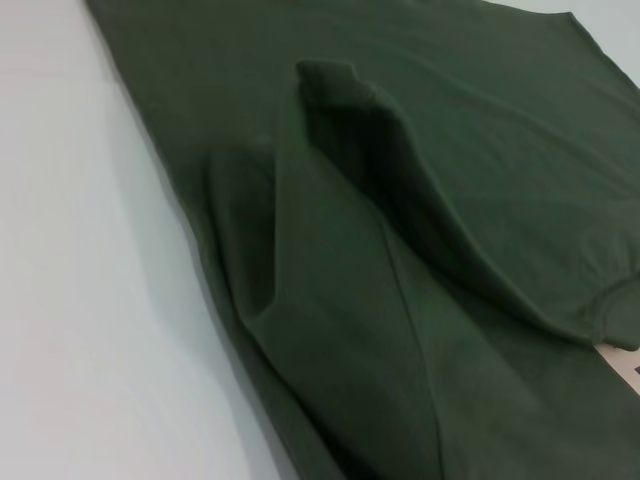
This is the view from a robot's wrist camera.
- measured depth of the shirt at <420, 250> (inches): 11
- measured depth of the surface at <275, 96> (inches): 13
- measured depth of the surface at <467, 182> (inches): 14
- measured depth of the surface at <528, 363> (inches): 11
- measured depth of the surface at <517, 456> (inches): 9
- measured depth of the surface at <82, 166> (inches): 10
